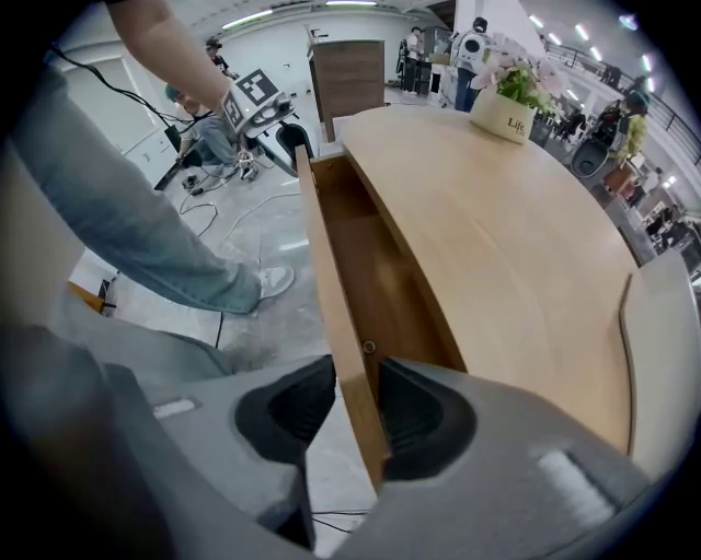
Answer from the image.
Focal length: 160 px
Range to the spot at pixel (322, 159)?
It's roughly 0.236 metres from the lens.
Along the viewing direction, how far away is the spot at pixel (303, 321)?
Looks like 0.543 metres.
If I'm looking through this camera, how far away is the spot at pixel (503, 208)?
That's 0.108 metres.
